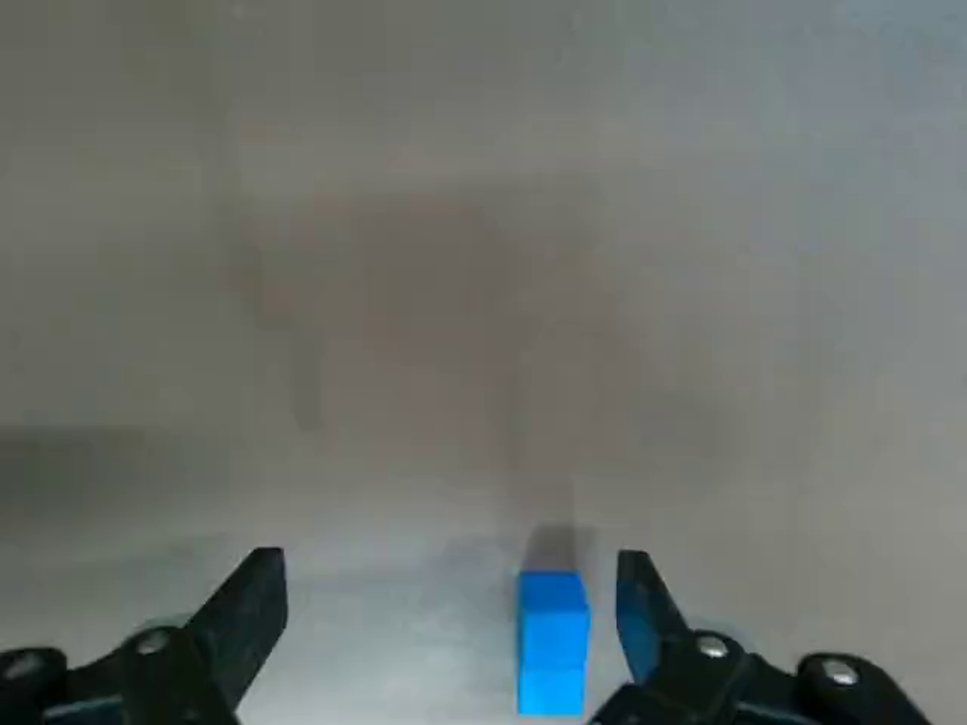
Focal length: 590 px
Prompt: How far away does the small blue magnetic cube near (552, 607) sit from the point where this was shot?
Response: The camera is 168 millimetres from the small blue magnetic cube near (552, 607).

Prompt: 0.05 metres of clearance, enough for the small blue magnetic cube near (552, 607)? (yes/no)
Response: yes

